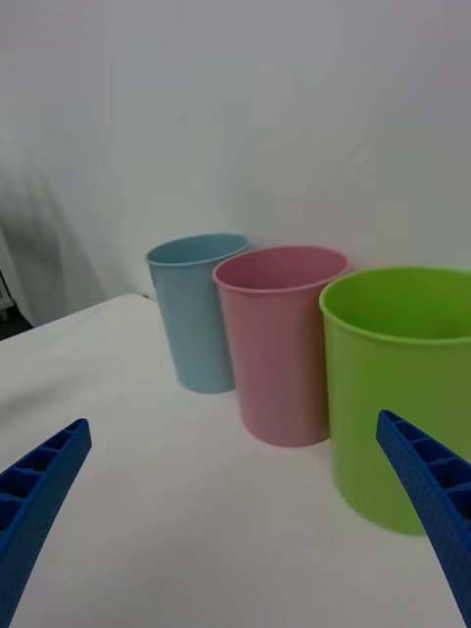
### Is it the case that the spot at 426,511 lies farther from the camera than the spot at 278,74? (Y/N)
N

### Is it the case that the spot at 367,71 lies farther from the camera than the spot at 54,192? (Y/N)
N

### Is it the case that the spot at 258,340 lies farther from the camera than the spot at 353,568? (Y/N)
Y

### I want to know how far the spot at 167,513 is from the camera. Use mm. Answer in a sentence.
The spot at 167,513 has a depth from the camera of 430 millimeters.

